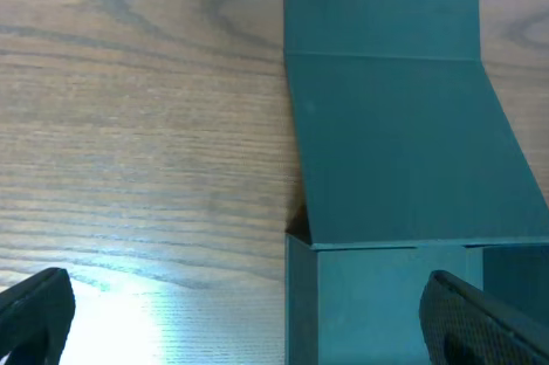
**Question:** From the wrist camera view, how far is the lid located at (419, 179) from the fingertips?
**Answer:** 24.8 centimeters away.

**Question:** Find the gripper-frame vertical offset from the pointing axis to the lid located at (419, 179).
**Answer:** Shift 7.7 centimeters down.

